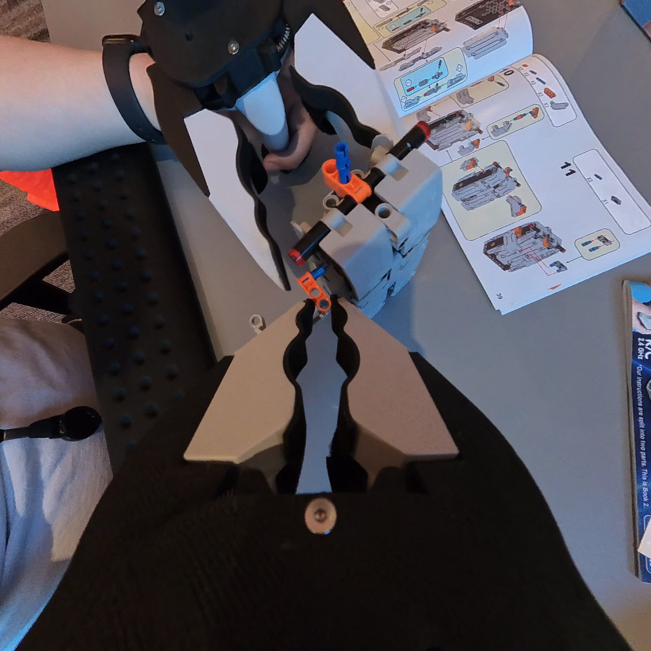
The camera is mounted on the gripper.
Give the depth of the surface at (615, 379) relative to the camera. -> Roughly 0.183 m from the viewpoint.
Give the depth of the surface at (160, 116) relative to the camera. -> Roughly 0.145 m from the viewpoint.
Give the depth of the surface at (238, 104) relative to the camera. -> Roughly 0.159 m from the viewpoint.
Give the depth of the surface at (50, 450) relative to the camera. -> Roughly 0.244 m from the viewpoint.
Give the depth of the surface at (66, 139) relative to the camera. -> Roughly 0.228 m from the viewpoint.
